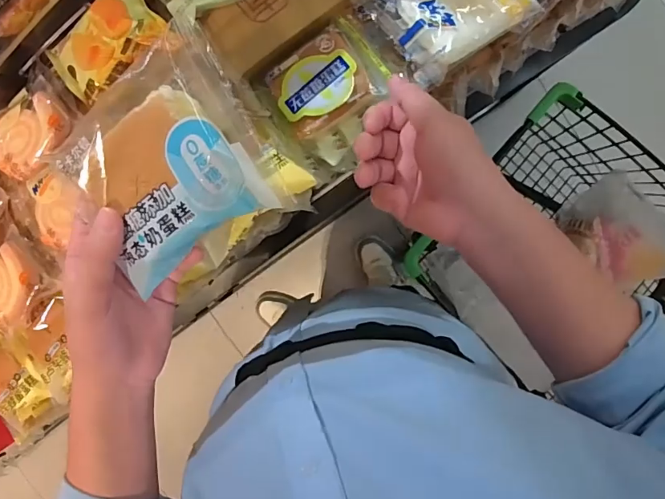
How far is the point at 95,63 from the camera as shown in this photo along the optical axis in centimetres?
35.7

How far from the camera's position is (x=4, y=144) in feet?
1.248

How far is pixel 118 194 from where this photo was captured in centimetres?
26.9

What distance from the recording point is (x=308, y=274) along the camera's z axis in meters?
1.456

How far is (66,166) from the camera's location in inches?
10.28

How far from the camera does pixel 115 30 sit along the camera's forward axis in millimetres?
347

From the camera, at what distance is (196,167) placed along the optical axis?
0.825 feet

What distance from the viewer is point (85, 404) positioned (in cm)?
29.4

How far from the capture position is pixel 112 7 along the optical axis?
0.344 meters

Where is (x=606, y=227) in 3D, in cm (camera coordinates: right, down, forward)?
(49.0, -4.5, 78.7)

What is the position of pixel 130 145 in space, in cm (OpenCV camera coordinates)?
(-11.4, -6.0, 25.9)
